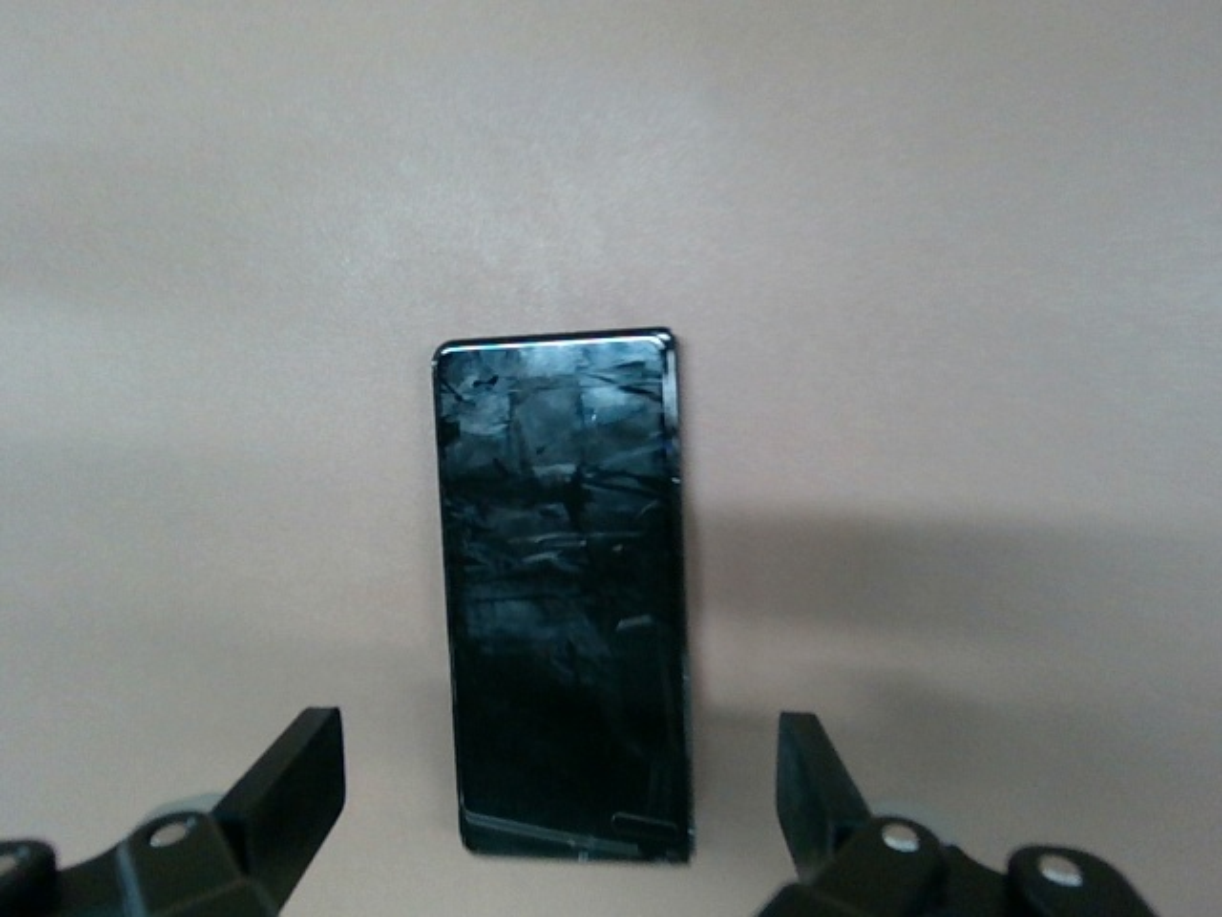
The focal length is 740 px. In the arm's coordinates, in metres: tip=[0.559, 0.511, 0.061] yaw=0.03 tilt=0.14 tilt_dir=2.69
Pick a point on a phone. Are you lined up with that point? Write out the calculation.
Phone: at (558, 425)
Going straight down, the gripper lands at: (600, 654)
Error right in the picture ≈ -0.011 m
Error up in the picture ≈ 0.067 m
Picture right, in the arm's axes = (cos(yaw), sin(yaw)) = (cos(0.03), sin(0.03)) = (1.000, 0.030)
Picture up, in the arm's axes = (-sin(yaw), cos(yaw)) = (-0.030, 1.000)
Move = error right × picture right + error up × picture up = -0.011 × (1.000, 0.030) + 0.067 × (-0.030, 1.000) = (-0.013, 0.067) m
Target = tip + move = (0.559, 0.511) + (-0.013, 0.067) = (0.546, 0.578) m
Length of the move = √((-0.013)² + 0.067²) = 0.068 m
Lined up (within 0.02 m)? 0.068 ≥ 0.02, so no
